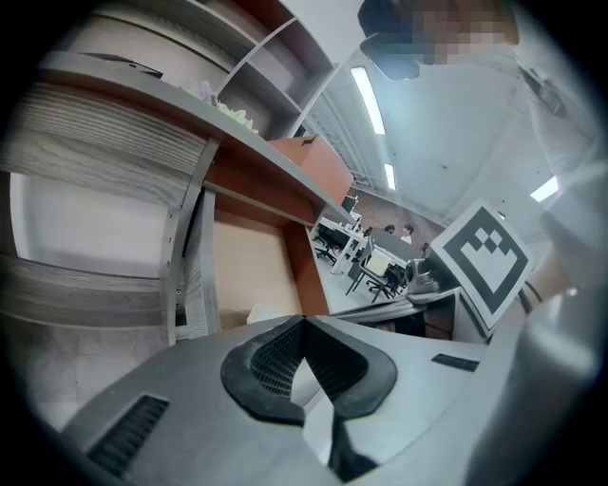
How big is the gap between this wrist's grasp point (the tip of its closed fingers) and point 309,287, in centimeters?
13.7

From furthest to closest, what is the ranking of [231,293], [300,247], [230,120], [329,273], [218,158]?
[329,273] → [300,247] → [231,293] → [218,158] → [230,120]

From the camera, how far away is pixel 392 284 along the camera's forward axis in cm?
234.7

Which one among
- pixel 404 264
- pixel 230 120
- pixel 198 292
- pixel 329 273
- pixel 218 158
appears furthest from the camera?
pixel 329 273

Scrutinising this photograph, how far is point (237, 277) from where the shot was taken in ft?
0.62

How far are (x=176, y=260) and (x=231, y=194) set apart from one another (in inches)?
3.79

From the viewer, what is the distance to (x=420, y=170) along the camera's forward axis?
252.3cm

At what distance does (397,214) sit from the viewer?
13.577 feet

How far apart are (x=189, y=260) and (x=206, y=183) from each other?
79mm

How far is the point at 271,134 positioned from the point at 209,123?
53.5 cm

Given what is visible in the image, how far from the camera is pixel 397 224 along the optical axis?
412.6 centimetres

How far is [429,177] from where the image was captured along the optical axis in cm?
249.6

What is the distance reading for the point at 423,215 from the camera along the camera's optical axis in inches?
145.75

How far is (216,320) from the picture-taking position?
0.09 m

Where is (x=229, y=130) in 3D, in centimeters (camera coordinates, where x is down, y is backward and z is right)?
(-8.0, -7.8, -5.2)

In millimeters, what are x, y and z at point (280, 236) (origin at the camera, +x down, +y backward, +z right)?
(-16, -288, -47)

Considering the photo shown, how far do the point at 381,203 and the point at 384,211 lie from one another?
292 mm

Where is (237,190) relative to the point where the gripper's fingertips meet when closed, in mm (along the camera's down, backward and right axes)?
(-114, -35, -82)

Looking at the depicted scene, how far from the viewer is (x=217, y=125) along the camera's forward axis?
0.07 m

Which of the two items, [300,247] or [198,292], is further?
[300,247]

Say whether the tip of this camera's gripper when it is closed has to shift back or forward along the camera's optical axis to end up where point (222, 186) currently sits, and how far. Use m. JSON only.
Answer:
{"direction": "forward", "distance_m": 0.022}

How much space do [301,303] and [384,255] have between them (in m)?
1.70

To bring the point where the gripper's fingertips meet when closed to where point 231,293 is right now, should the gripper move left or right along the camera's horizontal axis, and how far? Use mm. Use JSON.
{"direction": "left", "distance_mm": 104}

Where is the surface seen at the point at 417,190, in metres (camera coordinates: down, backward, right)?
(-1.557, -3.318, 3.258)

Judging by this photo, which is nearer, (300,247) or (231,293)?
(231,293)

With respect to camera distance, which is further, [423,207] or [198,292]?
[423,207]
